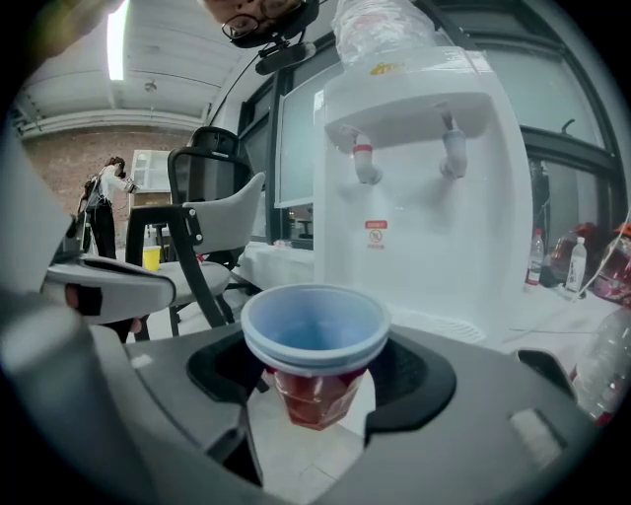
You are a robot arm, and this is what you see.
(1) nearer the camera? the red tap located at (x=366, y=163) or the point at (x=383, y=275)
Return JSON.
Solution: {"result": "red tap located at (x=366, y=163)"}
(2) nearer the camera? the point at (x=425, y=159) or the point at (x=335, y=157)
Return JSON.
Solution: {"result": "point at (x=425, y=159)"}
(3) nearer the camera? the point at (x=288, y=204) or the point at (x=198, y=239)
Return JSON.
Solution: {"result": "point at (x=198, y=239)"}
(4) nearer the camera? the point at (x=218, y=167) or the point at (x=410, y=317)
Return JSON.
Solution: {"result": "point at (x=410, y=317)"}
